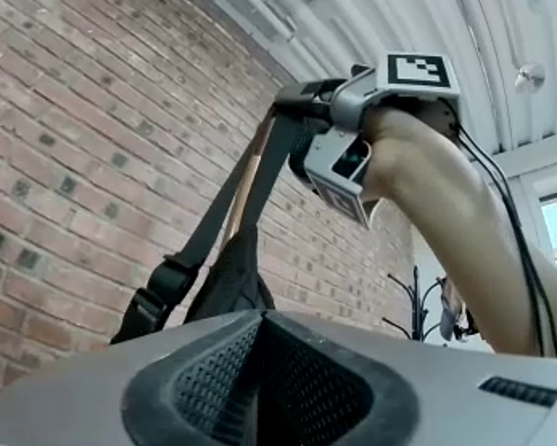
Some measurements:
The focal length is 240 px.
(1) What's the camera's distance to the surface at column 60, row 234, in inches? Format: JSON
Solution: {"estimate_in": 15}
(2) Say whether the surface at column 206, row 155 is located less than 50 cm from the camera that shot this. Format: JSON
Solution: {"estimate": false}
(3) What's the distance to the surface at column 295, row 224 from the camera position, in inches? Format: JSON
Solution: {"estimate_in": 37}
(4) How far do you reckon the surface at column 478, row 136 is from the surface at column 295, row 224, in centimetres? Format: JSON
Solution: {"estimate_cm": 190}
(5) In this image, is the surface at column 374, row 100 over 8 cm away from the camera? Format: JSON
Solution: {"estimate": true}
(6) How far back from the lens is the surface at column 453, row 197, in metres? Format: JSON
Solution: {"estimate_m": 0.15}
